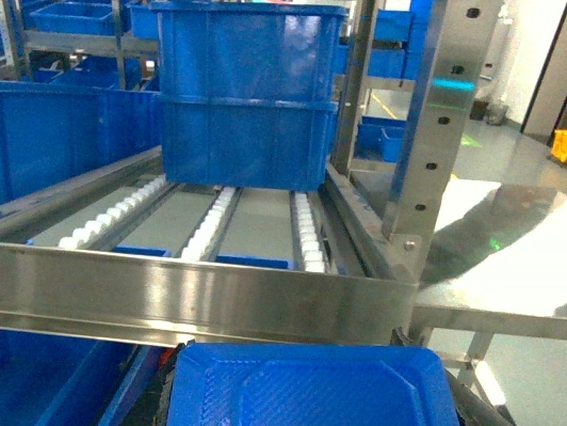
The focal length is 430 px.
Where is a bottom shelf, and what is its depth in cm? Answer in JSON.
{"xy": [217, 224], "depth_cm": 67.8}
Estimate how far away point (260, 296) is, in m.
0.436
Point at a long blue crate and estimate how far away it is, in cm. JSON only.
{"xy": [9, 143], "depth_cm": 58.5}
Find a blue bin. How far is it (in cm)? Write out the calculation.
Position in the image: (247, 96)
Edge pixels: (160, 90), (330, 99)
Span in pixels = √((330 − 160)² + (99 − 90)²) = 170 px
Real span ≈ 32.7 cm
Depth = focal length × real span / span in pixels = 430 × 32.7 / 170 = 82.7 cm
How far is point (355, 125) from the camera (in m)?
1.092
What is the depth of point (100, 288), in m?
0.448
